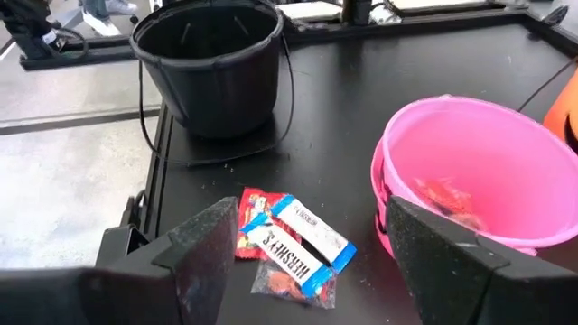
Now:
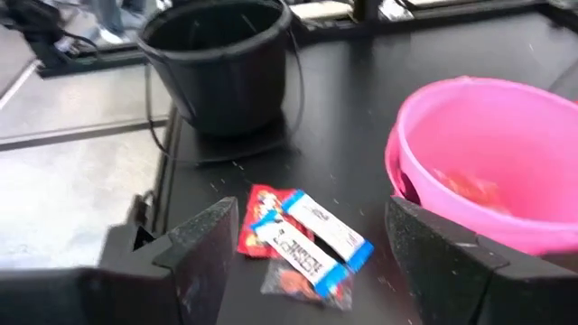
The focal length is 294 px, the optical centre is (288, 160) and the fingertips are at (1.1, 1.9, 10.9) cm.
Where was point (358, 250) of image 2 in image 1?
[343, 253]
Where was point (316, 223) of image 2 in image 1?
[304, 226]
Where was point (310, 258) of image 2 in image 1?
[297, 260]
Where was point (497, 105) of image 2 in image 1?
[473, 122]
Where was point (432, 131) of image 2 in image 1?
[413, 142]
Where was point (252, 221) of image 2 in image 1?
[243, 224]
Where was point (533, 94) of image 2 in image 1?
[504, 114]
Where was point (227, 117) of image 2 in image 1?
[219, 121]
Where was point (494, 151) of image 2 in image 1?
[469, 163]
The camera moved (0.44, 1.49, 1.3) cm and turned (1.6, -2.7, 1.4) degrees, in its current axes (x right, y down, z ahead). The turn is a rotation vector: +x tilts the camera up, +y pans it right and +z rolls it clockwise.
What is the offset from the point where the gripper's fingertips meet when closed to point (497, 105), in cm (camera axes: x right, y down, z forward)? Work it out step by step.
Match in image 1: (473, 122)
Lens distortion: small
Without the rotation = (473, 122) rotated by (-1.6, 2.7, -1.4) degrees = (491, 124)
Disparity in y = 124 - 105 = 19 px
Pixels from centre = 124 - 160 = -36 px
Depth = (focal length * move down - pixels from centre * move ahead) / disparity = (294 * 1.49 - (-36) * 1.3) / 19 = (438.06 - (-46.8)) / 19 = 484.86 / 19 = 25.5 cm
Right of the camera: about 18.3 cm
Down from the camera: about -4.9 cm
From the fingertips = (right, down, depth) - fingertips = (18.3, -4.9, 25.5) - (1.1, 1.9, 10.9) = (17.2, -6.8, 14.6) cm
Between the fingers? no
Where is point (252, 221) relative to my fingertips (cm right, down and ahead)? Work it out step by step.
Match in image 1: (243, 224)
Lens distortion: small
Without the rotation = (243, 224) rotated by (-1.6, 2.7, -1.4) degrees = (259, 233)
Disparity in y = 233 - 221 = 12 px
Pixels from centre = 233 - 160 = 73 px
Depth = (focal length * move down - pixels from centre * move ahead) / disparity = (294 * 1.49 - 73 * 1.3) / 12 = (438.06 - 94.9) / 12 = 343.16 / 12 = 28.6 cm
Right of the camera = (x - centre x) * depth / focal length = (252 - 288) * 28.6 / 294 = -3.5 cm
Down from the camera = (y - centre y) * depth / focal length = (221 - 160) * 28.6 / 294 = 5.9 cm
From the fingertips = (right, down, depth) - fingertips = (-3.5, 5.9, 28.6) - (1.1, 1.9, 10.9) = (-4.6, 4.0, 17.7) cm
Between the fingers? no
